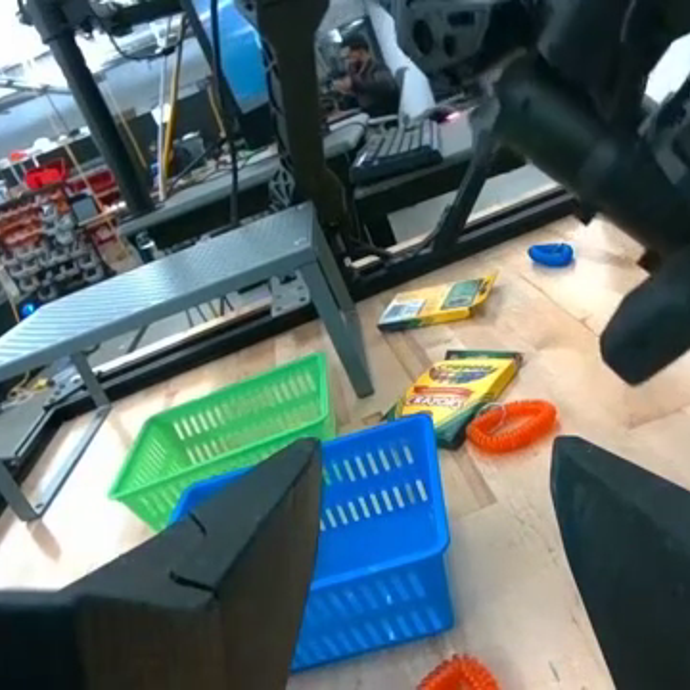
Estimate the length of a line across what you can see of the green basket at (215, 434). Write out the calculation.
Real size ≈ 17.0 cm
Edge pixels: (110, 497), (326, 381)
Size in pixels = sqrt((326 - 110)^2 + (497 - 381)^2) = 245 px
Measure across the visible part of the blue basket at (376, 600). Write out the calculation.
Real size ≈ 11.4 cm
Edge pixels: (358, 431), (373, 649)
Size in pixels = sqrt((373 - 358)^2 + (649 - 431)^2) = 219 px
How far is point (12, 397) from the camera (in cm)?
397.6
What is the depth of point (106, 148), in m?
1.108
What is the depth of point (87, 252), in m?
4.313
